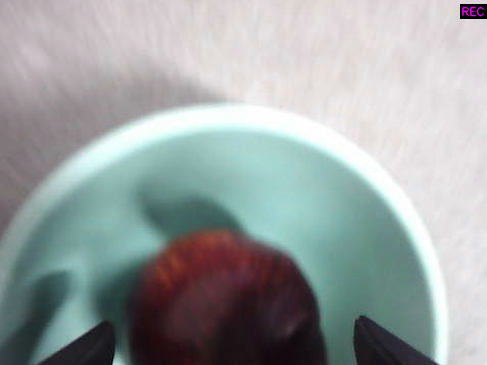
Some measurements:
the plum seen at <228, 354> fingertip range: 19 millimetres
